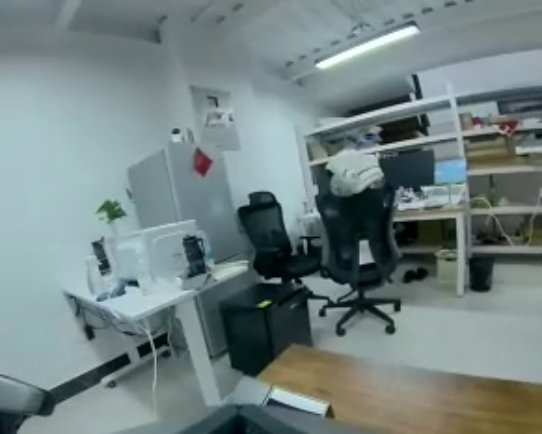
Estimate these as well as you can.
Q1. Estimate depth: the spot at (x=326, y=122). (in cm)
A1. Roughly 397.5 cm from the viewpoint.

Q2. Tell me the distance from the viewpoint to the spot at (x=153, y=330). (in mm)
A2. I'd estimate 1794 mm.

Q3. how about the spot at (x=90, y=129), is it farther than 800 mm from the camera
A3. yes

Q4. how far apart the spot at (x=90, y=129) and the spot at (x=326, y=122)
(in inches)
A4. Approximately 122.0 in.

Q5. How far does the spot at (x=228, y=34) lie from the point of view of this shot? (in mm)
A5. About 2463 mm from the camera.

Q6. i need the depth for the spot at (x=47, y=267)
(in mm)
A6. About 1378 mm.

